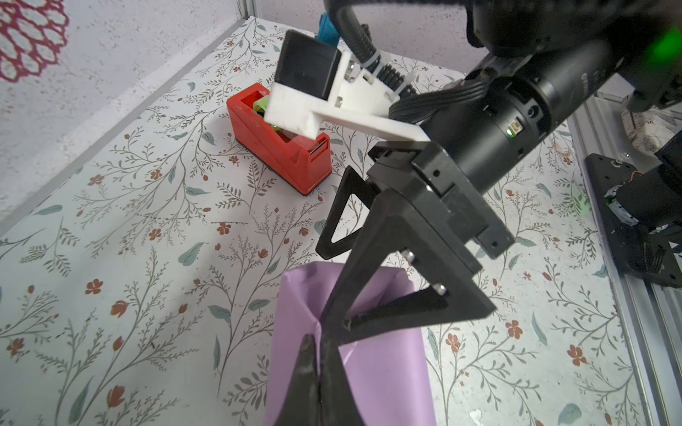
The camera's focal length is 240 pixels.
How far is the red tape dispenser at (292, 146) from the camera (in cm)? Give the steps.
Real size ≈ 16.0 cm
Edge pixels: (232, 96), (327, 175)
Size in the image = sqrt((327 - 232)^2 + (175 - 96)^2) = 124 px
Distance = focal length * real size / size in the image = 240 * 16.0 / 124 = 31.0 cm
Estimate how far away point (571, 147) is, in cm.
41.7
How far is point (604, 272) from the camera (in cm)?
30.4
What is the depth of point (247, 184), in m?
0.338
